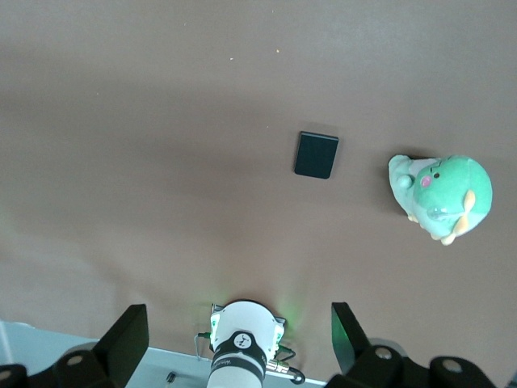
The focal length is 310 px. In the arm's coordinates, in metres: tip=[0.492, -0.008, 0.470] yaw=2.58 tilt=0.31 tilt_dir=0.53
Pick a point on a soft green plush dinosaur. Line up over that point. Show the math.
Soft green plush dinosaur: pixel (443, 195)
Where the gripper would land: (288, 132)
Gap right in the picture ≈ 0.231 m
Gap up in the picture ≈ -0.053 m
Picture right, in the arm's axes = (cos(yaw), sin(yaw)) = (cos(2.58), sin(2.58)) = (-0.846, 0.533)
Picture up, in the arm's axes = (-sin(yaw), cos(yaw)) = (-0.533, -0.846)
Move = gap right · picture right + gap up · picture up = 0.231 · (-0.846, 0.533) + (-0.053) · (-0.533, -0.846) = (-0.167, 0.168) m
Target = tip + move = (0.492, -0.008) + (-0.167, 0.168) = (0.325, 0.160) m
Length of the move = √((-0.167)² + 0.168²) = 0.237 m
Lined up before the move (within 0.02 m)? 0.237 ≥ 0.02, so no
